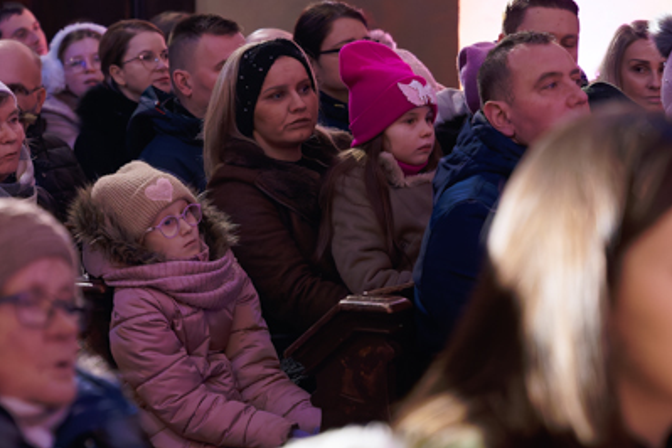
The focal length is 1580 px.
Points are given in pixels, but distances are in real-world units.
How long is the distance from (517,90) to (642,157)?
6.80ft

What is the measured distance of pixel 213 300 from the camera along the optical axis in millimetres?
3899

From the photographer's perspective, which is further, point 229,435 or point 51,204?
point 51,204

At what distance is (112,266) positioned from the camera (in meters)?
3.85

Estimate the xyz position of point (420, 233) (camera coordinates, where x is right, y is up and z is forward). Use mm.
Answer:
(234, -26, 4419)

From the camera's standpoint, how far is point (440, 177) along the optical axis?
3.85 metres

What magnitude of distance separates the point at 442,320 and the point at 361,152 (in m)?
0.91

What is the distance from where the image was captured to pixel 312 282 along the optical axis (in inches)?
172

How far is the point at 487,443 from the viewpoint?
5.54 feet

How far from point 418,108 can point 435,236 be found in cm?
84

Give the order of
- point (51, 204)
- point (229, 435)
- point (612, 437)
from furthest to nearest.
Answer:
point (51, 204) > point (229, 435) > point (612, 437)

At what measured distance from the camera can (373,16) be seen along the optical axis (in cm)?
801

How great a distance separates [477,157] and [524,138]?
5.4 inches

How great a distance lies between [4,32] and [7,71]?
146cm

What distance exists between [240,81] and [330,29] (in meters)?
0.96

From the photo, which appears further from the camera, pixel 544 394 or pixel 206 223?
pixel 206 223

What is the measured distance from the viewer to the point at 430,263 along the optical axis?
144 inches

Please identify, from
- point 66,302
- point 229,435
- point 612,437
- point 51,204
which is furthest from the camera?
point 51,204

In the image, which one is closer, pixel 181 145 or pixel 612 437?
pixel 612 437

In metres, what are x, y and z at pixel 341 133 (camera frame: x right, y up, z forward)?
(0.02, 0.29, 5.07)

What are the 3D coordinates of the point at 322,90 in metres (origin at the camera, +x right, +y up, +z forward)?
(-0.05, 0.47, 5.57)

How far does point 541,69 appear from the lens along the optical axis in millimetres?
3785

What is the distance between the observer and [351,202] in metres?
4.38
